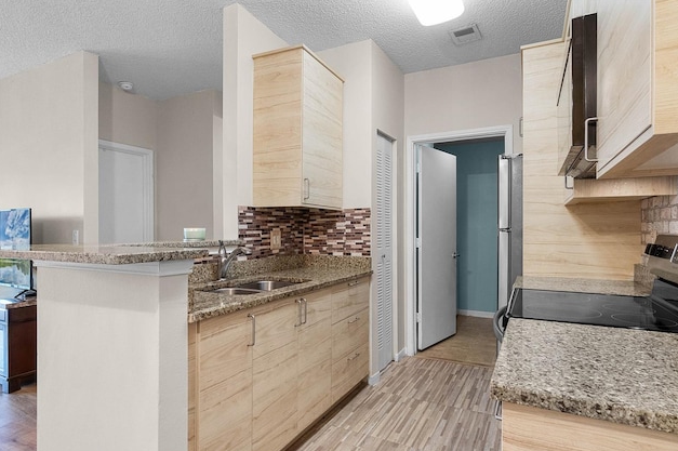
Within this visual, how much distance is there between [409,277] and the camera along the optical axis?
365 centimetres

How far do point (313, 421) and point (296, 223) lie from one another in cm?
151

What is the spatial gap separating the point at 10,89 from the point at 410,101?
3.80 metres

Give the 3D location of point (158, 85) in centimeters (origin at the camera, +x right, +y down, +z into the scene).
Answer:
(-183, -142, 402)

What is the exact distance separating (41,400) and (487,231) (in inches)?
181

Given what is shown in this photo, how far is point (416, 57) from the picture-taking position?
3.29 meters

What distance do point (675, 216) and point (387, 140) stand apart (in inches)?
84.5

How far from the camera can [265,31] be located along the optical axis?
2690 millimetres

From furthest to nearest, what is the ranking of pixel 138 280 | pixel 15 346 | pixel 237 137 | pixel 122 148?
pixel 122 148 → pixel 15 346 → pixel 237 137 → pixel 138 280

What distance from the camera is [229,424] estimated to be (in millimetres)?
1609

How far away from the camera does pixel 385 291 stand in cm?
334

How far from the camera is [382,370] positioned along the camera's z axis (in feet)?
10.6

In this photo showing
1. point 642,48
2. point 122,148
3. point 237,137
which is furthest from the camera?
point 122,148

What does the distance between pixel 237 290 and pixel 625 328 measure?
5.92ft

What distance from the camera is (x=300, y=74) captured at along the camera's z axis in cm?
247

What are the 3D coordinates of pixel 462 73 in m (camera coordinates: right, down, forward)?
(1.07, -1.32, 3.43)

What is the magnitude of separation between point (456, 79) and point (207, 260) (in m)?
2.60

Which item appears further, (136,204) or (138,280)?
(136,204)

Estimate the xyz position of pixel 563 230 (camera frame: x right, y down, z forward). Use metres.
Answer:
(1.29, 0.03, 2.27)

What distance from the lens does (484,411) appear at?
2.54 m

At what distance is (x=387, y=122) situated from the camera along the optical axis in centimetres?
329

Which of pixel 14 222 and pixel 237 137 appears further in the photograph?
pixel 14 222

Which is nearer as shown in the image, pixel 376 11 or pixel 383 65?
pixel 376 11
